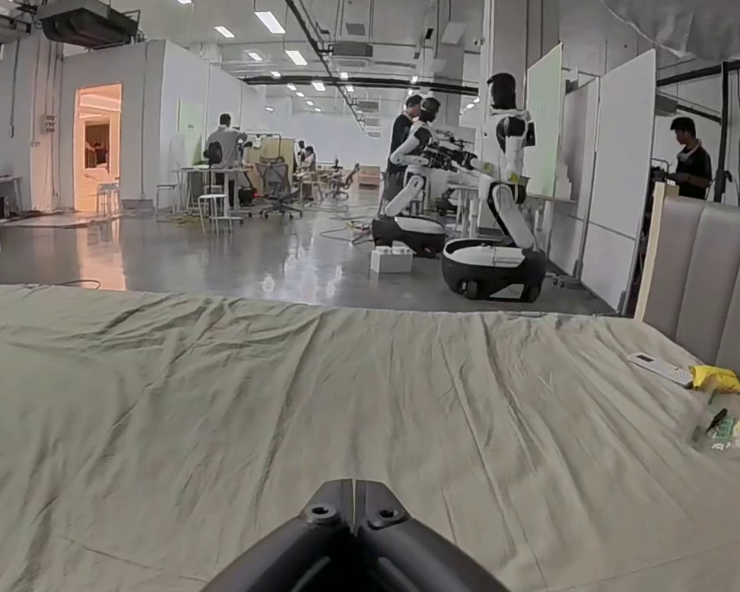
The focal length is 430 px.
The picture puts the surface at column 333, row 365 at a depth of 0.7 m.
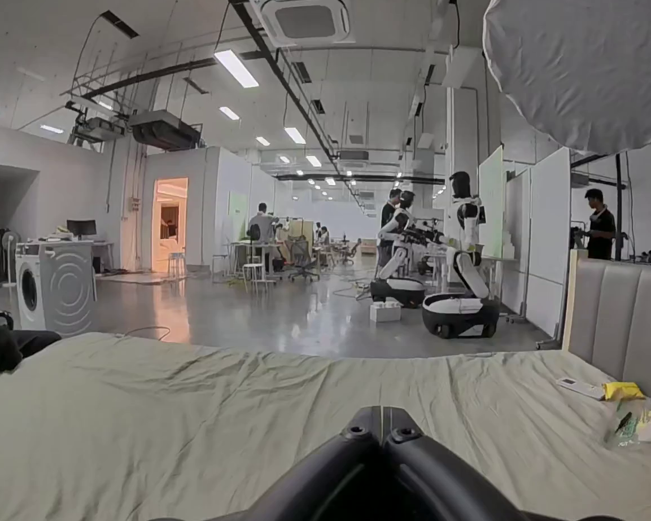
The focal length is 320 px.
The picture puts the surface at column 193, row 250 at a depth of 6.9 m.
